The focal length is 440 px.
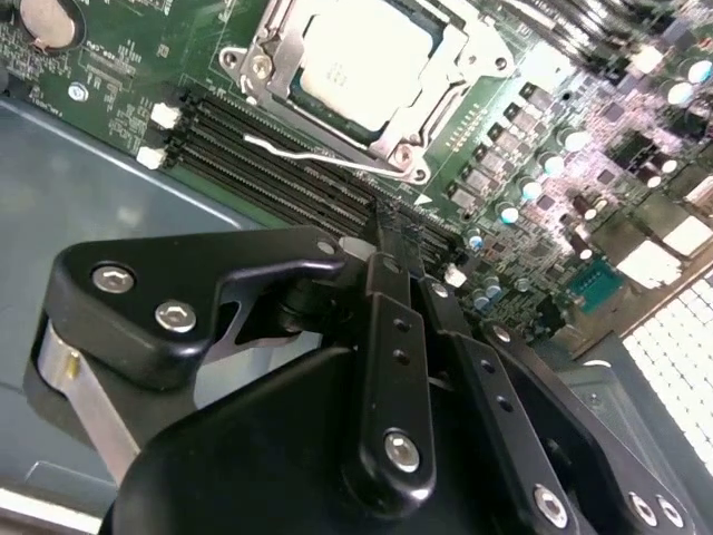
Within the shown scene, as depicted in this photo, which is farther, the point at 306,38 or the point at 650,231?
the point at 650,231

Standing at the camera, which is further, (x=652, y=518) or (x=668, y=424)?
(x=668, y=424)

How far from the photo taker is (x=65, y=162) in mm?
191

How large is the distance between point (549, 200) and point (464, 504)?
0.172 m

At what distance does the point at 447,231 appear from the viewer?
8.50 inches

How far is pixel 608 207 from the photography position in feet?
0.682

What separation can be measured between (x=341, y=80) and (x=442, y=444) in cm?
14.5

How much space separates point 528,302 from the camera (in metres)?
0.240

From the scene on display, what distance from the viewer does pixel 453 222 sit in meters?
0.216

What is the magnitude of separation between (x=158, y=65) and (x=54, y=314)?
0.482 feet

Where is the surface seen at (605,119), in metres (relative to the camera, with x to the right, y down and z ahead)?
(0.107, -0.062, 0.186)

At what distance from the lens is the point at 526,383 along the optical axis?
0.104 metres

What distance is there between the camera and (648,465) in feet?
0.524

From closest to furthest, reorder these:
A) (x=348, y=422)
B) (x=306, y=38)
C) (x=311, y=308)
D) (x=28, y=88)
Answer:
(x=348, y=422) → (x=311, y=308) → (x=306, y=38) → (x=28, y=88)

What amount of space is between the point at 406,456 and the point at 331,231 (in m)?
0.164

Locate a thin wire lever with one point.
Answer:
(324,159)

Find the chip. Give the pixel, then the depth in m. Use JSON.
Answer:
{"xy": [351, 57], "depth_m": 0.170}

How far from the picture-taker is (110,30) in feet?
0.575

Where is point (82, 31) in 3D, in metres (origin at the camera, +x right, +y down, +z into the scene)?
(-0.108, -0.093, 0.174)
